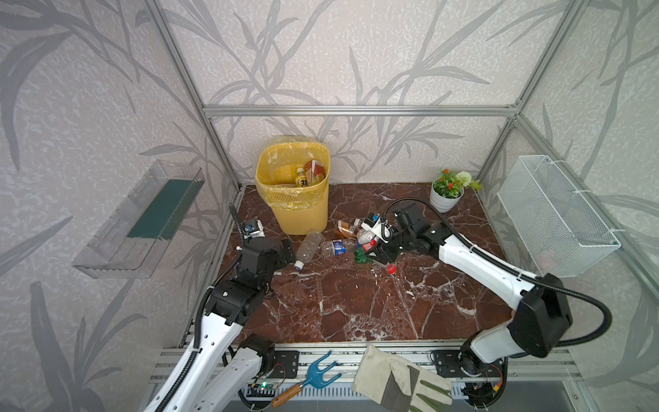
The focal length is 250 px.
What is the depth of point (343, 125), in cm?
103.4
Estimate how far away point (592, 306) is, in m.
0.405
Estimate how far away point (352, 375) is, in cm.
73.6
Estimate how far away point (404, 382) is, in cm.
70.7
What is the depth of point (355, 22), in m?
0.764
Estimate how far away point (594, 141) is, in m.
0.696
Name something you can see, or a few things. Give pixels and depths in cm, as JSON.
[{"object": "clear crushed bottle white cap", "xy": [309, 248], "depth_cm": 95.1}, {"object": "white pot with flowers", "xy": [446, 190], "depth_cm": 105.2}, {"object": "white wire mesh basket", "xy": [567, 235], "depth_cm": 63.2}]
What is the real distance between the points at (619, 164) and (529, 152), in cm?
31.4
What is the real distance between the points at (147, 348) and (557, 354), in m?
1.223
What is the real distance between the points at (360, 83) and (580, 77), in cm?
65.3
